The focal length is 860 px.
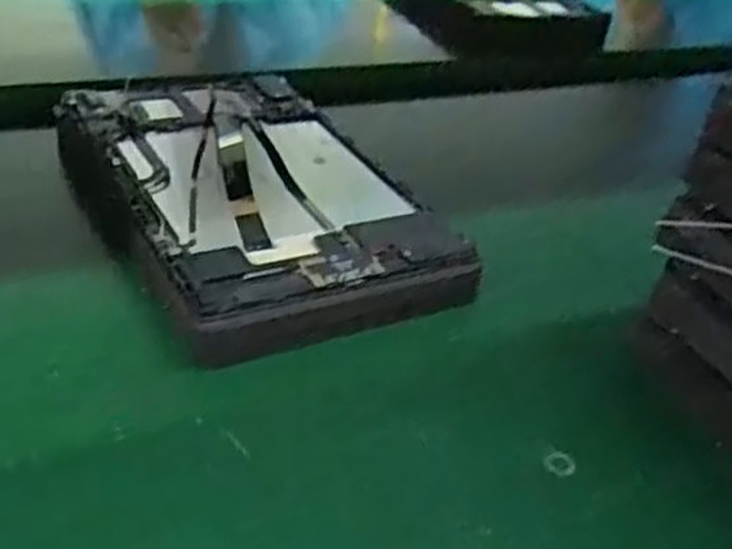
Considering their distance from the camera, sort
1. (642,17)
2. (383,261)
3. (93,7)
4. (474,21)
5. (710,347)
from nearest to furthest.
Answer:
(710,347) → (383,261) → (474,21) → (93,7) → (642,17)

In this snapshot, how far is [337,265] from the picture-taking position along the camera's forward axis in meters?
0.408

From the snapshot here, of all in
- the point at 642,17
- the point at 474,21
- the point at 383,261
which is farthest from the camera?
the point at 642,17

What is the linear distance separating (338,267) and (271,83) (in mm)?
230

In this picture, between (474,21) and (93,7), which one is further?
(93,7)

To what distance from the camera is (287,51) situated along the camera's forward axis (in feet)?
4.154

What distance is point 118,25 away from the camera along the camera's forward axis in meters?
1.264

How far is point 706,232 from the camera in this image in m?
0.359

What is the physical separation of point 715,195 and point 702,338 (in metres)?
0.061

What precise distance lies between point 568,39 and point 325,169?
434 mm

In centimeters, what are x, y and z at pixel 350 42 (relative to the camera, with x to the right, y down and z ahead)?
(-2.4, -34.4, 127.0)

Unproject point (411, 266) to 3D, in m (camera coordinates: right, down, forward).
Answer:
(0.022, -0.004, 0.409)

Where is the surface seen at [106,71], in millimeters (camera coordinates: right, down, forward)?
(-391, -306, 1283)

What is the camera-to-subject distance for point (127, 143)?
0.488 m

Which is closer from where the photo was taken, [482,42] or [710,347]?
[710,347]

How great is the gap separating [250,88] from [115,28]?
0.781 meters

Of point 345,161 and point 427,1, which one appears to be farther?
point 427,1

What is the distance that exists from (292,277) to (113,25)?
1.003 m

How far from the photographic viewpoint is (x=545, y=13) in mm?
823

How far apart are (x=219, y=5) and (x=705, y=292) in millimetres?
1047

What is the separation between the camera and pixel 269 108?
1.857 feet

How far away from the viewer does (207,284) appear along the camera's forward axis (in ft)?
1.265

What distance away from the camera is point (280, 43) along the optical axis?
1.259m
